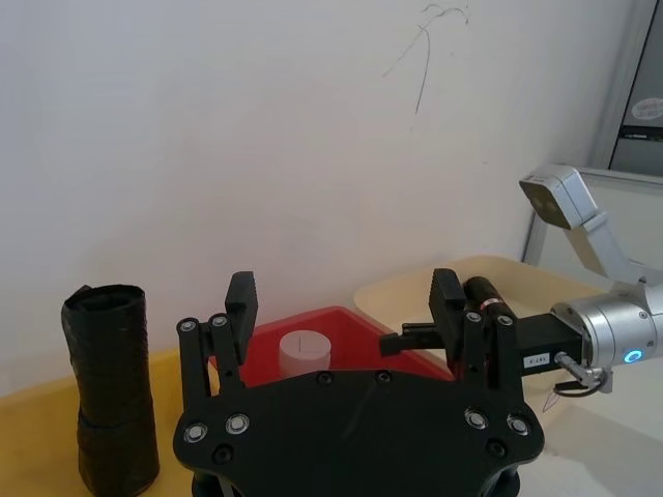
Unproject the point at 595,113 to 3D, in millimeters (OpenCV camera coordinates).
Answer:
(613, -316, 935)

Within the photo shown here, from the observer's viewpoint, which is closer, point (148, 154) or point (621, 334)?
point (621, 334)

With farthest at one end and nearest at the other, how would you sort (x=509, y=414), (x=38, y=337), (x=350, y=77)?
1. (x=350, y=77)
2. (x=38, y=337)
3. (x=509, y=414)

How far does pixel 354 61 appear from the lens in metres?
0.482

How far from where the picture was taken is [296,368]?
397 millimetres

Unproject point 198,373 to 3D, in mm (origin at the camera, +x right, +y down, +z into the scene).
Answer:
(-47, 44, 144)

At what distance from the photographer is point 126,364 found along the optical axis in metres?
0.286

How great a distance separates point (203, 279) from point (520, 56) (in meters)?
0.630

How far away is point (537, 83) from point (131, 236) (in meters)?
0.729

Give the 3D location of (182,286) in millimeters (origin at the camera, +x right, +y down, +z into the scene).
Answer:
(-150, 37, 415)

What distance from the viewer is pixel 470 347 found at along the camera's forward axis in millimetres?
147

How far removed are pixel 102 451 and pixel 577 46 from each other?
38.63 inches

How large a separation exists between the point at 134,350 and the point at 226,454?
216 mm

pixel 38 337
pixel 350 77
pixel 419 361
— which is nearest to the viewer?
pixel 38 337

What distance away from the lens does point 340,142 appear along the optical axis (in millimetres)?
517

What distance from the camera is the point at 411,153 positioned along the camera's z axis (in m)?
0.603

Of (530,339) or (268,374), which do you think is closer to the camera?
(530,339)

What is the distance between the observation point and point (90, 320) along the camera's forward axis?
0.869 feet

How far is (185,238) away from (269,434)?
0.332m

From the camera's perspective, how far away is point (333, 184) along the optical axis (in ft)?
1.733

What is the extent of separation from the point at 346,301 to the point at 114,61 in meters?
0.409

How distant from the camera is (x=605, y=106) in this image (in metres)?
0.950
